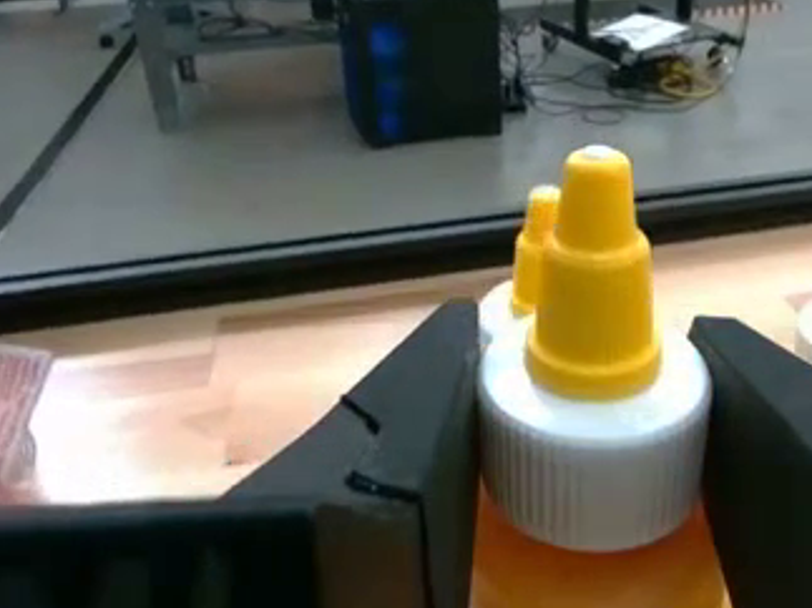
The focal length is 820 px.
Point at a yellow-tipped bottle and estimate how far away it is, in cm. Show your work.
Pixel: (594, 548)
Opposite edges: (482, 393), (710, 396)
Span in pixels = √((710 − 482)² + (396 − 393)²) = 228 px
Real span ≈ 2.5 cm
Depth = focal length × real span ÷ span in pixels = 820 × 2.5 ÷ 228 = 9.0 cm
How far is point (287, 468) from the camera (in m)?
0.06
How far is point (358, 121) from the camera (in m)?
2.63
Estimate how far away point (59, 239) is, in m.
2.14
